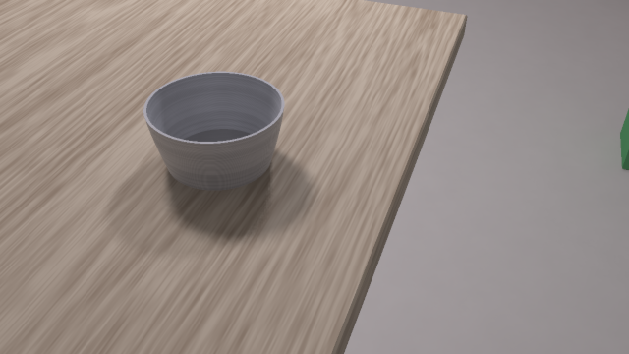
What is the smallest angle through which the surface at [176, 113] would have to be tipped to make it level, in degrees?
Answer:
77
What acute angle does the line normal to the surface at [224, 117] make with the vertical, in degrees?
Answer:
75
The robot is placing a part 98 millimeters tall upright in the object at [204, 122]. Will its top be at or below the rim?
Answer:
no
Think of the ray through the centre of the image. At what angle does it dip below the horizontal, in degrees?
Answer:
37
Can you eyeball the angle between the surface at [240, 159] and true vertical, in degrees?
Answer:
13
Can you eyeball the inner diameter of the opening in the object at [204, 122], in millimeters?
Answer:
109
